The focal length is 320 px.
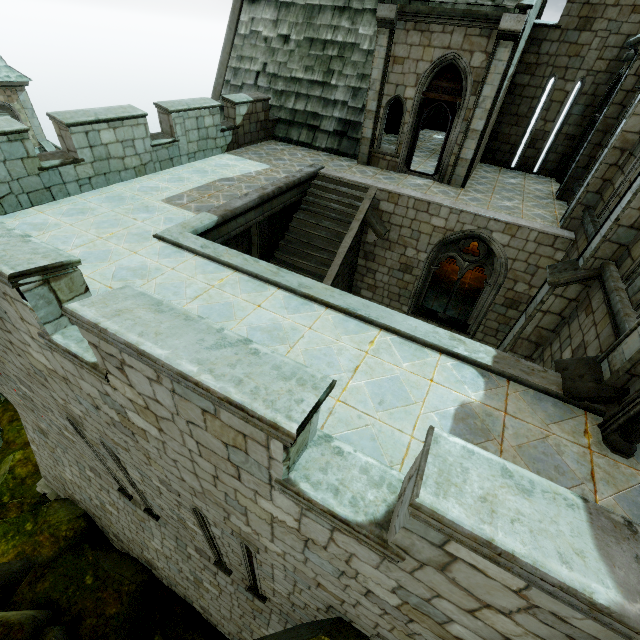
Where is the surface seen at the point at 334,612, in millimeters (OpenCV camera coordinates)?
(209, 4210, 4605)

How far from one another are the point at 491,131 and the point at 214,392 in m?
17.4

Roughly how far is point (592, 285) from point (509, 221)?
3.70 m

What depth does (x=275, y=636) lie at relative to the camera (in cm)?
452

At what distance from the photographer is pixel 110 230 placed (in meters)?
7.39

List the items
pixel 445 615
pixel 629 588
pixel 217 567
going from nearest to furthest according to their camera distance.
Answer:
1. pixel 629 588
2. pixel 445 615
3. pixel 217 567

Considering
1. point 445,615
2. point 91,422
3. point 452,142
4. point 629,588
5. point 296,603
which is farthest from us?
point 452,142

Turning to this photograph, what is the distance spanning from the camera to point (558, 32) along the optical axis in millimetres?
11977

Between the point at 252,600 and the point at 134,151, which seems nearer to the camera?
the point at 252,600

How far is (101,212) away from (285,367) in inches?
318

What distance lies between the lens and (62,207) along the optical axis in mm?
8031

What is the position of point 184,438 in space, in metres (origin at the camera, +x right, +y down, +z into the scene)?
(-1.42, 1.24, 3.36)

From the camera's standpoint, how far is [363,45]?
13320 mm

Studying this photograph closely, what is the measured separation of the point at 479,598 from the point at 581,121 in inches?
690

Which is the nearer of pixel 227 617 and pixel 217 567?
pixel 217 567

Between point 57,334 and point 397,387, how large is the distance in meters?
4.37

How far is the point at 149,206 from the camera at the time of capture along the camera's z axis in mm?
8523

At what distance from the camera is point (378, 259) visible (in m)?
12.9

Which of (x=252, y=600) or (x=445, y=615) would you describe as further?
(x=252, y=600)

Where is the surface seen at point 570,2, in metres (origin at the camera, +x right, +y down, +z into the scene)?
(8.98, -11.38, 11.47)

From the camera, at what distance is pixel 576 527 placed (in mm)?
1902

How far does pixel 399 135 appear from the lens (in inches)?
478

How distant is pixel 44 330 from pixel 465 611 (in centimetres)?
493
